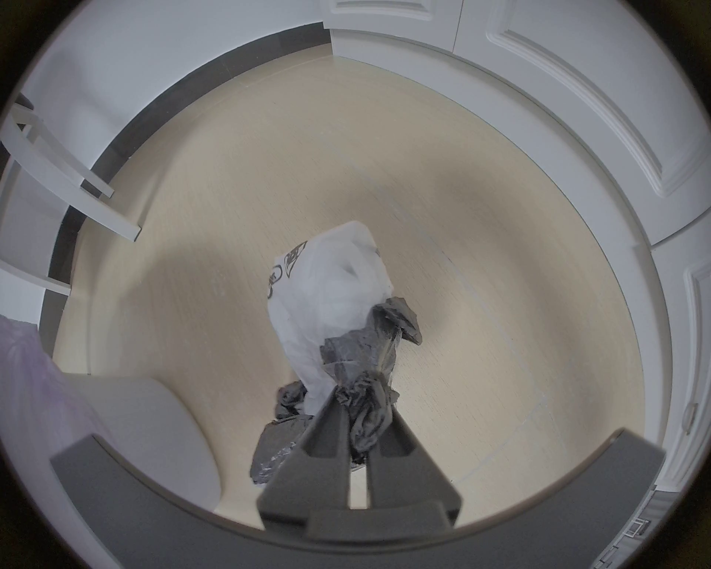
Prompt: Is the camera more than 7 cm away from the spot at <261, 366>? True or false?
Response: True.

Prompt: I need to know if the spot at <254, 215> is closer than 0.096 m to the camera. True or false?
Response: False.

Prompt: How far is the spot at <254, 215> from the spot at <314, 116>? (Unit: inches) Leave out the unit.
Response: 7.6

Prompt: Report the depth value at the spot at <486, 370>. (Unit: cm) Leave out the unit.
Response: 14.1

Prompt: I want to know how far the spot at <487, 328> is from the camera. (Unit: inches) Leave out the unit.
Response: 5.9

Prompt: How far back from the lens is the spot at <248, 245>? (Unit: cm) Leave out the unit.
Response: 18.0

